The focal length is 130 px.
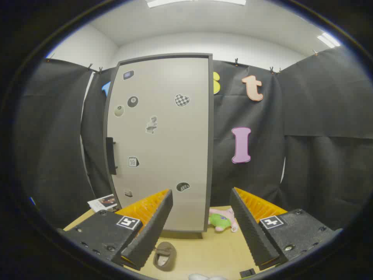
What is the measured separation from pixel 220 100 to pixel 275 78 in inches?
25.61

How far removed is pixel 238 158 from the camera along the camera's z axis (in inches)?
37.22

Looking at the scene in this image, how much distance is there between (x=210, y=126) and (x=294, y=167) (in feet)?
3.093

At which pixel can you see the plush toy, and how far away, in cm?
[223,220], 54.5 cm

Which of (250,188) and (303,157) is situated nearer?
(303,157)

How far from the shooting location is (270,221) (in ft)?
0.187

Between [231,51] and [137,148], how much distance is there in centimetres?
126.1

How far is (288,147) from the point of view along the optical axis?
84.6cm

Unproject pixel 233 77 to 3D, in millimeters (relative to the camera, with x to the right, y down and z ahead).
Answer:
(376, -608, 897)

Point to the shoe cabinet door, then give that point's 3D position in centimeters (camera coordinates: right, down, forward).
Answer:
(164, 143), at (-7.2, 1.5, 40.2)

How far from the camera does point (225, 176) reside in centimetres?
98.5

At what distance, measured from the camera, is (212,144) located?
1.280 ft

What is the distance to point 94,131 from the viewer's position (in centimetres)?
113.0

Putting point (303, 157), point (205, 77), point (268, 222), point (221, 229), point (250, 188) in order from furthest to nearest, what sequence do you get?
point (250, 188), point (303, 157), point (221, 229), point (205, 77), point (268, 222)

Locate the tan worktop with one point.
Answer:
(203, 252)

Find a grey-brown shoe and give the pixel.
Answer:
[164,255]

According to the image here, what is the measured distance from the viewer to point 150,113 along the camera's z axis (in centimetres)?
40.0

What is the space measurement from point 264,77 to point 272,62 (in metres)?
0.329

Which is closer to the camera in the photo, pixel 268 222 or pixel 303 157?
pixel 268 222

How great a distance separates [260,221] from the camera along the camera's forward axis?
0.202ft

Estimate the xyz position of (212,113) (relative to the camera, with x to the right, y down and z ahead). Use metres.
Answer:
(0.081, -0.095, 0.386)
